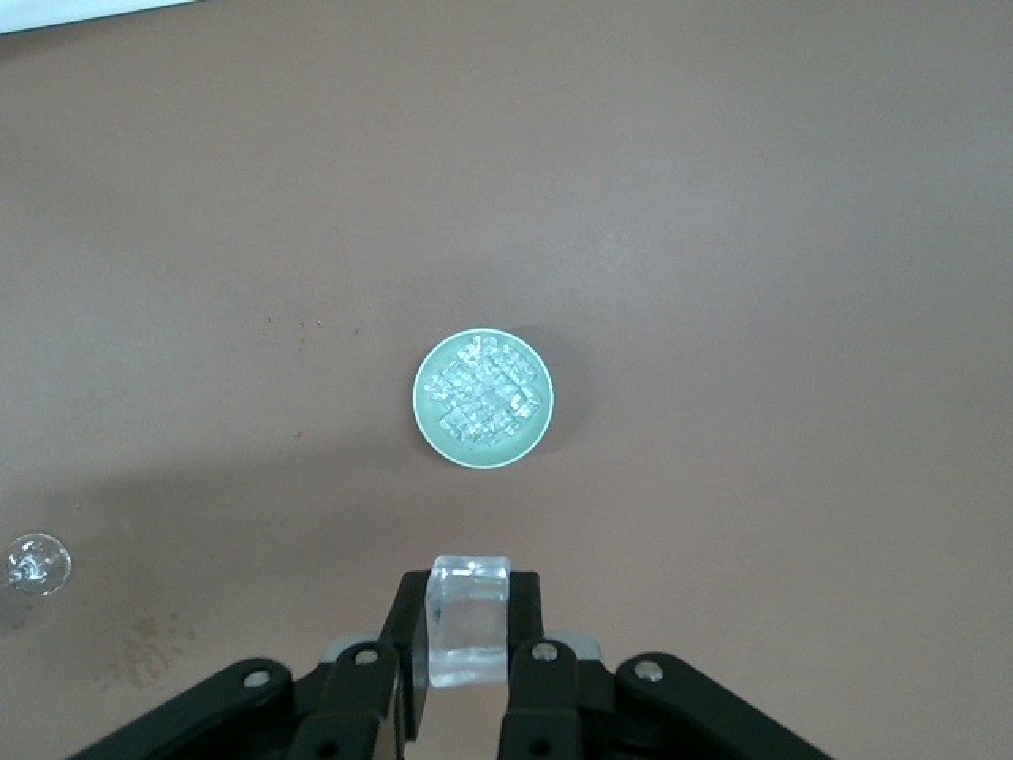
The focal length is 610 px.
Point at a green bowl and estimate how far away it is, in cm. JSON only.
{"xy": [483, 458], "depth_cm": 60.5}
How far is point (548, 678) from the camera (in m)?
0.109
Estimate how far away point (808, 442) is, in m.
0.634
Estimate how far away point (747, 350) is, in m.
0.626
